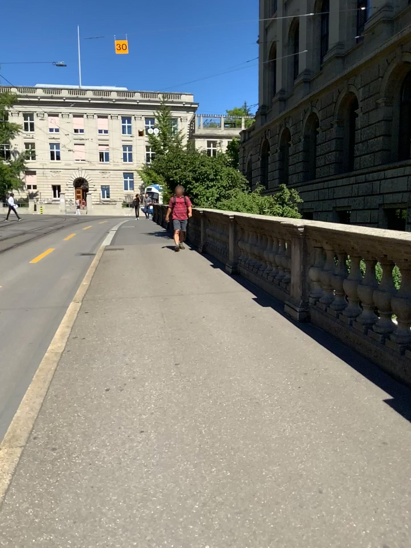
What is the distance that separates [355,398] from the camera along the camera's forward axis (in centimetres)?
311

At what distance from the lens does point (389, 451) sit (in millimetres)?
2451

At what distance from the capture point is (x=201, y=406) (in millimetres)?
3102

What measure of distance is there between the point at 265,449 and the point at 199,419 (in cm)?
53

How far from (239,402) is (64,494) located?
1328 mm

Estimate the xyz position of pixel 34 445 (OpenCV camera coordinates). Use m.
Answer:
(-1.01, 1.01, 2.66)

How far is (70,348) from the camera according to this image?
4.27 metres

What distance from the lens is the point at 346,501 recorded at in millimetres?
2096

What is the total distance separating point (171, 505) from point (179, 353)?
6.67ft

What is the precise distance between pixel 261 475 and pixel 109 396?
138cm

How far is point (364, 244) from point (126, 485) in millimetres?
2625

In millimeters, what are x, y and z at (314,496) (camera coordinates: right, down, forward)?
(509, 1053, 2137)

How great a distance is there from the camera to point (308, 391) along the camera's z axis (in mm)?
3256

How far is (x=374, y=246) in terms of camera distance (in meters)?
3.65

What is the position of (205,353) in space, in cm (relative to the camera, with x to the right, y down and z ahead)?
(-1, 73, 412)

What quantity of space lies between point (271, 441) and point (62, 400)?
5.03 feet

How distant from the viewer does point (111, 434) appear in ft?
9.01

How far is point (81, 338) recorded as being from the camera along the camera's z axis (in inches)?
180
